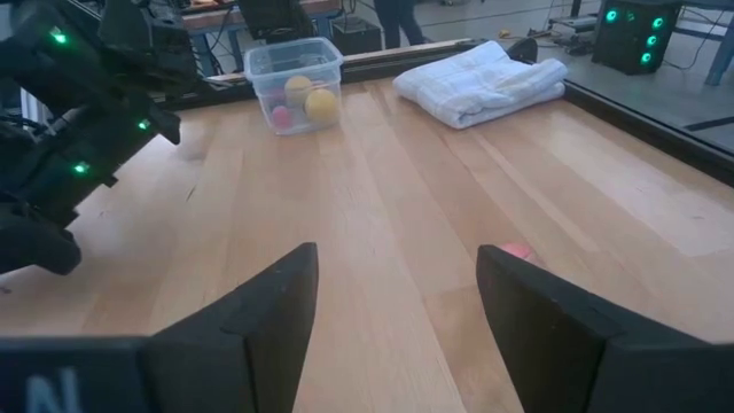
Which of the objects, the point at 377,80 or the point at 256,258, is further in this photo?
the point at 377,80

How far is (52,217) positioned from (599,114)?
0.557m

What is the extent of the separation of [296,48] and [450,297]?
1.561ft

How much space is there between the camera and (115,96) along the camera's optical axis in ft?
0.989

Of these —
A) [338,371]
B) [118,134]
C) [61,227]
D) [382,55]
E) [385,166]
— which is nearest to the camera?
[338,371]

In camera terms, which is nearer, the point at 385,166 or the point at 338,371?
the point at 338,371

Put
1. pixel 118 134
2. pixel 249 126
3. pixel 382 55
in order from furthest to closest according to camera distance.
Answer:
pixel 382 55
pixel 249 126
pixel 118 134

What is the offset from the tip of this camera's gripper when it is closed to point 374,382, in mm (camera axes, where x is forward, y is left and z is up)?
(96, 8, -80)

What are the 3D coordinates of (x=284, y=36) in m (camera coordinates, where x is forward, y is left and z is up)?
(0.571, 0.129, 0.258)

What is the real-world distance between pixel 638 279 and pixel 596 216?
6.9 cm

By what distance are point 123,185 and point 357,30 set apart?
7.460 feet

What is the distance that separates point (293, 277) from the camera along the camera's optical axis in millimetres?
82

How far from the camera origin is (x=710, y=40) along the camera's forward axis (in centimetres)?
266.2

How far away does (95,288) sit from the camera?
0.949 feet

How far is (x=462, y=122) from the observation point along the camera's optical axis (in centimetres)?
44.7

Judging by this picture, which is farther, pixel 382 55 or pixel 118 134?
pixel 382 55

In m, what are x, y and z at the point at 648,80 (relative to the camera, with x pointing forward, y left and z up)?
(2.740, -2.070, 0.916)

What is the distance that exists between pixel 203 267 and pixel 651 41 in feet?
11.455

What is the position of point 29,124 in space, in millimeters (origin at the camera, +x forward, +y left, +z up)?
(290, 267, 63)

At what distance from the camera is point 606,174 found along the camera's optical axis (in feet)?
1.136

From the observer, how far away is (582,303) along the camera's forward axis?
0.069 m

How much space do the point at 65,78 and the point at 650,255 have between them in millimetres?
437

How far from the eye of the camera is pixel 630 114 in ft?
1.328

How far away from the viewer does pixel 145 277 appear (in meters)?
0.295

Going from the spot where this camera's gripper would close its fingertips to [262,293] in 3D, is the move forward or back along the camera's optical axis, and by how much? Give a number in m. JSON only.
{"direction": "back", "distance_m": 0.034}

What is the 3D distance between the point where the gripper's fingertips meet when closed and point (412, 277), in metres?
0.162

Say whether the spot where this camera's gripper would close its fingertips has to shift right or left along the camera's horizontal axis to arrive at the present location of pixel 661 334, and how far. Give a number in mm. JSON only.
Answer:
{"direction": "right", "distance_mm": 35}
